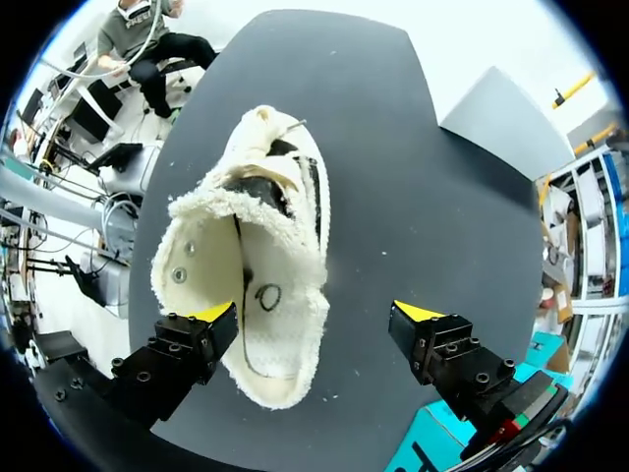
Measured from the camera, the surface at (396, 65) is twenty-five centimetres away.
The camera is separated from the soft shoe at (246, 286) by seventeen centimetres.
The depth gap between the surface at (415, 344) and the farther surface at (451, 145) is sixteen centimetres.
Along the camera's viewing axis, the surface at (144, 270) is eighteen centimetres out.
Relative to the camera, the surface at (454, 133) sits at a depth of twenty-four centimetres.
